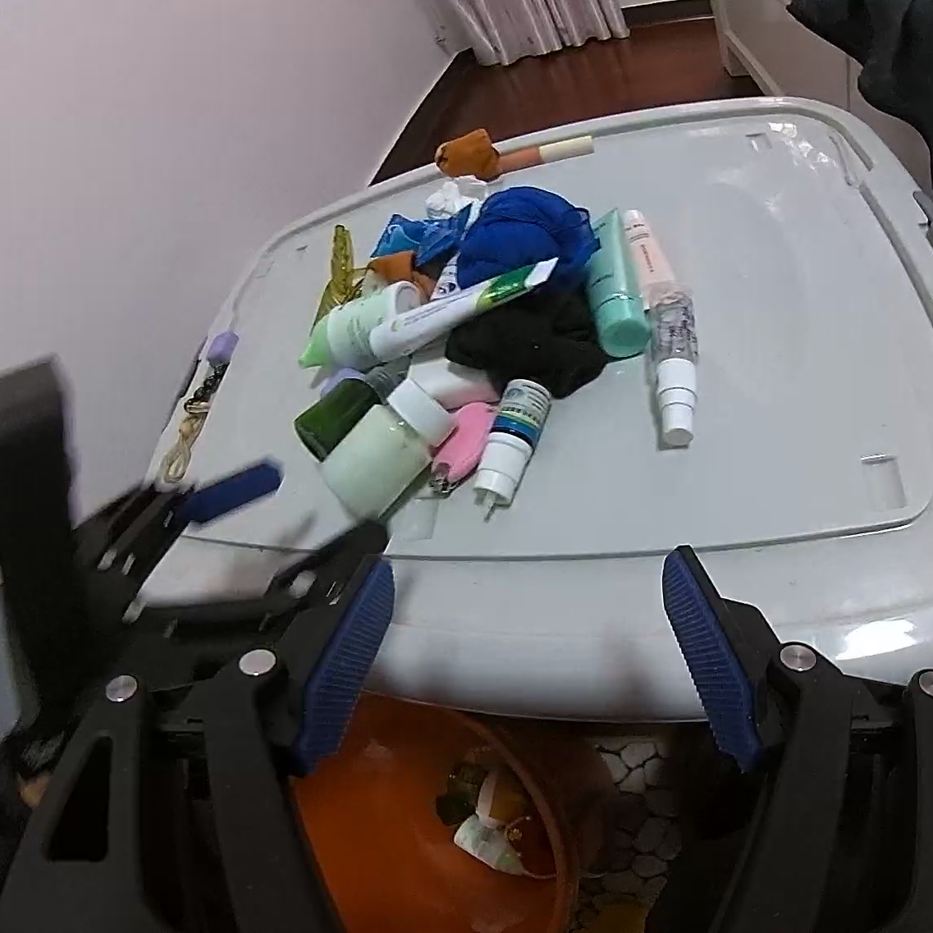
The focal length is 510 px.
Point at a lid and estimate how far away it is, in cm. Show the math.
Pixel: (429, 419)
Endpoints: (395, 387), (446, 436)
Apparent span = √((446 − 395)² + (436 − 387)²) = 71 px
Real span ≈ 3.7 cm
Depth = focal length × real span ÷ apparent span = 510 × 3.7 ÷ 71 = 26.6 cm
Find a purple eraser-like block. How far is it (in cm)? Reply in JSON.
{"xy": [219, 349], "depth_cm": 41.1}
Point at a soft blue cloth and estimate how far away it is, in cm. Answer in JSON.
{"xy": [524, 227], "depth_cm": 26.7}
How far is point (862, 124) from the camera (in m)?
0.286
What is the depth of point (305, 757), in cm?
6.0
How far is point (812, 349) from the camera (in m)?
0.228
